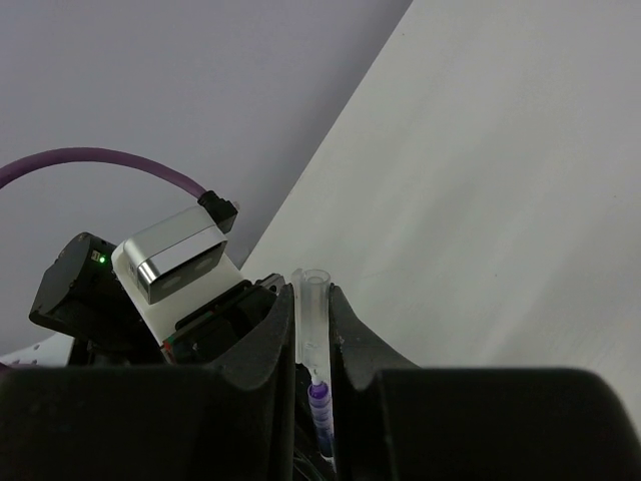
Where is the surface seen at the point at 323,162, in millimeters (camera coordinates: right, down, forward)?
(7, -130, 649)

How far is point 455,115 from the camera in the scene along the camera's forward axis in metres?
0.489

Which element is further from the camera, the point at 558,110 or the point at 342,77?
the point at 342,77

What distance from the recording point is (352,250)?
1.710 feet

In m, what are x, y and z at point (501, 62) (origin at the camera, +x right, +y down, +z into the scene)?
(0.221, -0.217, 0.471)

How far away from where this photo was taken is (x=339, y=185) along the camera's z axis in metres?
0.594

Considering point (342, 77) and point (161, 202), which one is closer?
point (161, 202)

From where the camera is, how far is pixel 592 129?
364 mm

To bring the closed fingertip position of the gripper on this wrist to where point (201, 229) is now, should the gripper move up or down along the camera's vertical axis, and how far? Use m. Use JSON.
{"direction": "up", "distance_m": 0.026}

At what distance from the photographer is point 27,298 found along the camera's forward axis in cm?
59.3

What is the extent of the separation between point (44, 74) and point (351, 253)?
459 mm

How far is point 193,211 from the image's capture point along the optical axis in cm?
18.8

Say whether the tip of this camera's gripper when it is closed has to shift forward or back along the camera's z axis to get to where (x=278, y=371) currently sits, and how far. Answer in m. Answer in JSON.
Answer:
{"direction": "back", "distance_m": 0.074}

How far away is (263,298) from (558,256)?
272 mm

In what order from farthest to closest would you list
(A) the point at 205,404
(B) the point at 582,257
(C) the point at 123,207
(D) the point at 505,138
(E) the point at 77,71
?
(C) the point at 123,207 > (E) the point at 77,71 > (D) the point at 505,138 > (B) the point at 582,257 > (A) the point at 205,404

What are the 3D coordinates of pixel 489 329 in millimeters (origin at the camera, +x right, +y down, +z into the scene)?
(156, 80, 357)

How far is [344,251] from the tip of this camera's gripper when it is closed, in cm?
38.4

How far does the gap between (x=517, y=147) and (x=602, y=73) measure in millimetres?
99

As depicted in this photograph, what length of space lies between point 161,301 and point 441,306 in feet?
0.943

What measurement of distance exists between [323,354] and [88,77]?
0.555m

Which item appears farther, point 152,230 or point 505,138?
point 505,138

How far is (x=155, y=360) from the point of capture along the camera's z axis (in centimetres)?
28.1

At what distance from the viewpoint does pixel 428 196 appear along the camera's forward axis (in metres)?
0.467

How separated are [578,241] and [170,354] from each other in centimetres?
33.3

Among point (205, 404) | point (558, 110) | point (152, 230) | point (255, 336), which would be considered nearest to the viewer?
point (205, 404)

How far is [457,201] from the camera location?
436 millimetres

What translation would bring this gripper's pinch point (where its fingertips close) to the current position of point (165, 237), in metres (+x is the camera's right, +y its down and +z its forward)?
(-0.068, -0.022, 0.029)
